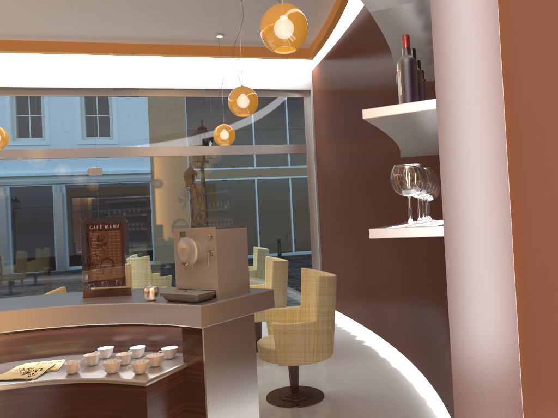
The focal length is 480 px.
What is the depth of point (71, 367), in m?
2.13
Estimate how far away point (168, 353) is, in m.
2.29
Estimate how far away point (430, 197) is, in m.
1.97
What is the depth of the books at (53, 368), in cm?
227.2
